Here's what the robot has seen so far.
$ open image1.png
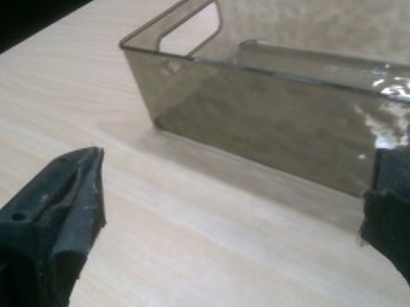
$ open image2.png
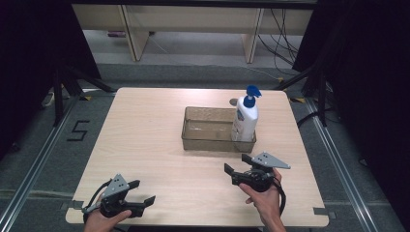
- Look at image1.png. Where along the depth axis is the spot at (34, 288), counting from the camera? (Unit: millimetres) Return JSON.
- {"estimate_mm": 68}
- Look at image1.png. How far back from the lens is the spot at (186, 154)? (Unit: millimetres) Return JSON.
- {"estimate_mm": 280}
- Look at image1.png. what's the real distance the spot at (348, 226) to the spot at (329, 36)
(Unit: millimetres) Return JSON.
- {"estimate_mm": 189}
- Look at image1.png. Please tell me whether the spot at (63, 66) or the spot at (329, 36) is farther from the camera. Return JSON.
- {"estimate": "spot at (63, 66)"}
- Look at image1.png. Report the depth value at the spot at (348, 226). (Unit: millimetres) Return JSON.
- {"estimate_mm": 207}
